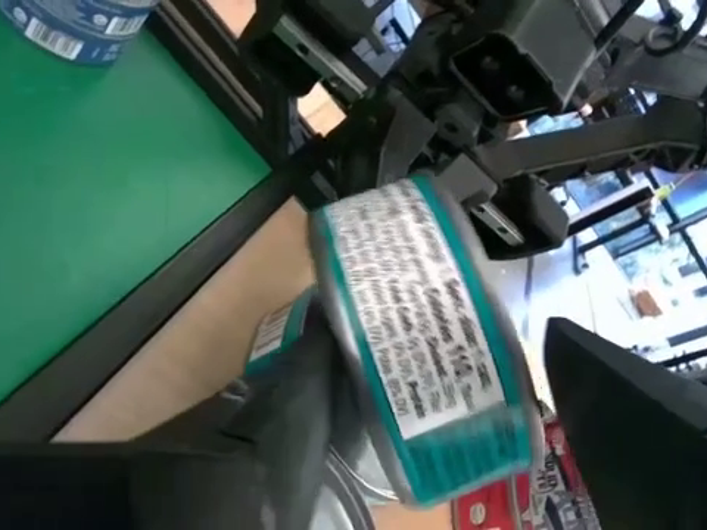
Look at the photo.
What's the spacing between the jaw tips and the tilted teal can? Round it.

0.02 metres.

